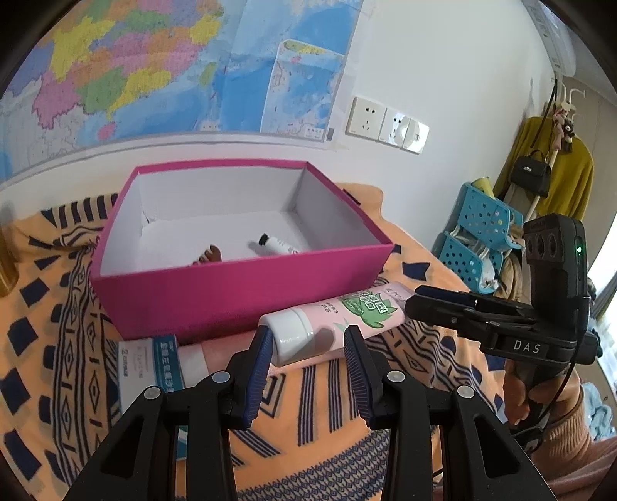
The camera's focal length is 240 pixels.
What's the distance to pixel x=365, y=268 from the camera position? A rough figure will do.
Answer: 25 centimetres
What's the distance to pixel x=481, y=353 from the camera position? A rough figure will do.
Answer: 28 centimetres
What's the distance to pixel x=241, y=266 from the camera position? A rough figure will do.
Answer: 18 centimetres
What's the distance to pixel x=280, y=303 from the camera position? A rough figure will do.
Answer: 23 centimetres
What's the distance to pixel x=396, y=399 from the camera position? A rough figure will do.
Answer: 7 centimetres
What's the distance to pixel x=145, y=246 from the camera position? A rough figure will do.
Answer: 29 centimetres
